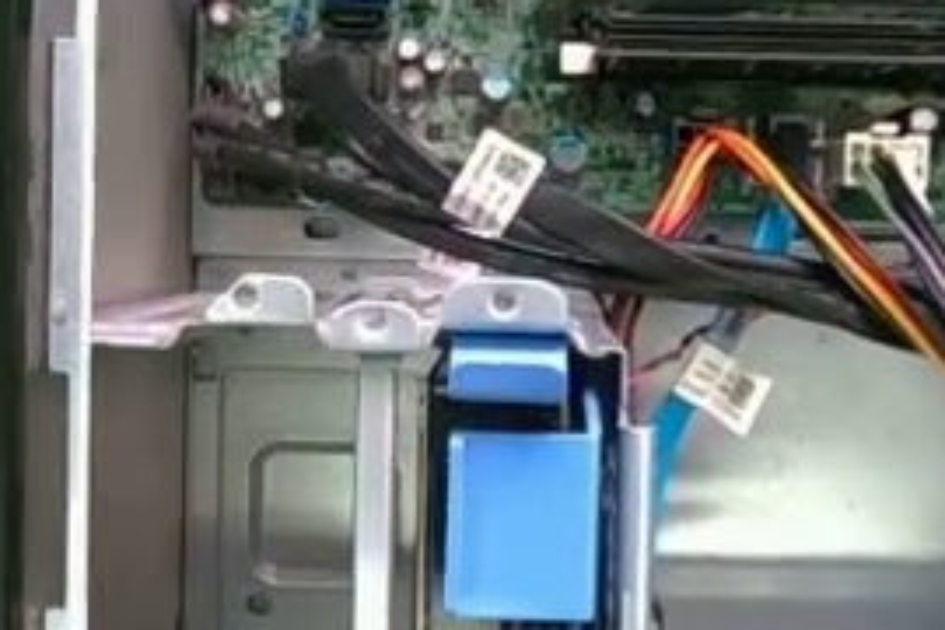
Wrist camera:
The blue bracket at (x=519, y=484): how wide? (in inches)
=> approximately 0.9 in
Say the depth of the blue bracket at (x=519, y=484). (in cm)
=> approximately 19.4 cm
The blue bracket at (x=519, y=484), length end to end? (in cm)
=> approximately 4.0 cm
